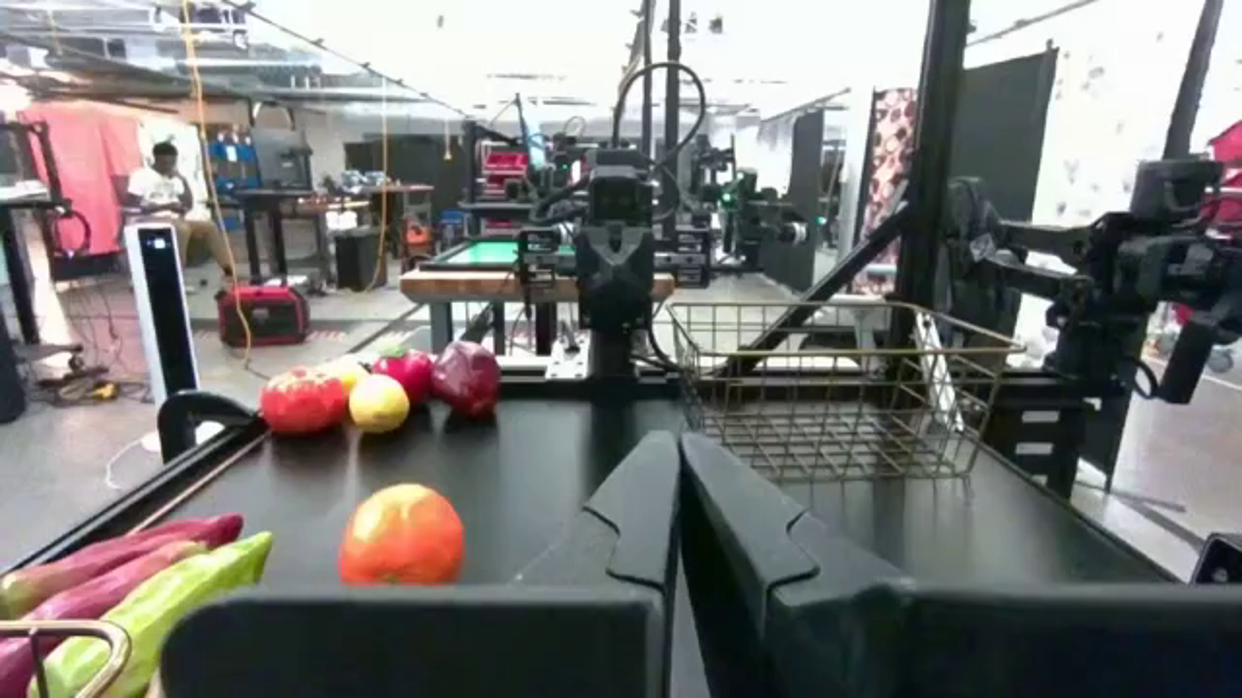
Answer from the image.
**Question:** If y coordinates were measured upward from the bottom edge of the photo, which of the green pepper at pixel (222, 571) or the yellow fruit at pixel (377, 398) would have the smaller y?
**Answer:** The green pepper.

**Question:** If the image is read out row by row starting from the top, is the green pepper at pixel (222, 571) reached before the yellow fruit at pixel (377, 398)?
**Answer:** No.

